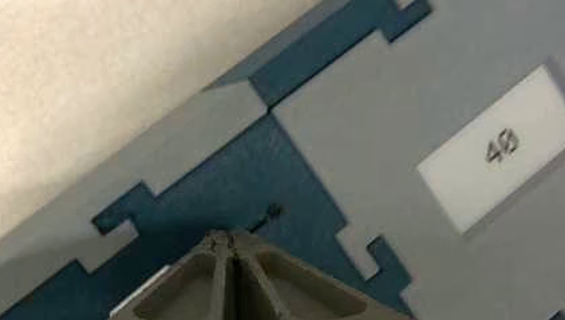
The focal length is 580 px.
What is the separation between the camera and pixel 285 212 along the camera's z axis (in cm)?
15.6

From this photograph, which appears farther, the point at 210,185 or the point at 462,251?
the point at 462,251

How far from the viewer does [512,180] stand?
17.7cm

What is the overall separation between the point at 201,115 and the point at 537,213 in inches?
4.04

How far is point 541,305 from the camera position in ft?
0.597

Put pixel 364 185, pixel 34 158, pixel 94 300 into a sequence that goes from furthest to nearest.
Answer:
pixel 34 158
pixel 364 185
pixel 94 300

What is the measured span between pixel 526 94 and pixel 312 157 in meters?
0.066

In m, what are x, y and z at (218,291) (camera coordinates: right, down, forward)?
(-0.011, 0.023, 0.101)

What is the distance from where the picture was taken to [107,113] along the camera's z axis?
0.224 metres

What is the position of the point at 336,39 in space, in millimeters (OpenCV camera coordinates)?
(14, -32, 158)

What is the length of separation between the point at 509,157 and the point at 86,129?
14.9 cm

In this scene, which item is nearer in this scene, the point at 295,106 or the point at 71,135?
the point at 295,106

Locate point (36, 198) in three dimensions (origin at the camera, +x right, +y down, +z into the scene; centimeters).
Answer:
(-9.7, 1.5, 21.7)

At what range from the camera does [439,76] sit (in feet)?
0.550

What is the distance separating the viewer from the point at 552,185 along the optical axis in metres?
0.181

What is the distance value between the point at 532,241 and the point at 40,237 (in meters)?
0.138

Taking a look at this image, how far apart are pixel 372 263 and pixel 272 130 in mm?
46

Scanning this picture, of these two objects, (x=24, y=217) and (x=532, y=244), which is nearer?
(x=532, y=244)

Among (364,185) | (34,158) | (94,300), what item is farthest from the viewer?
(34,158)

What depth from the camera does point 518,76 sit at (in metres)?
0.176

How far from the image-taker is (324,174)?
0.159 meters

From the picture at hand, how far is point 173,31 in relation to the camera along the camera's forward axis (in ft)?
0.758

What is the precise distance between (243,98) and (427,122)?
5.3cm
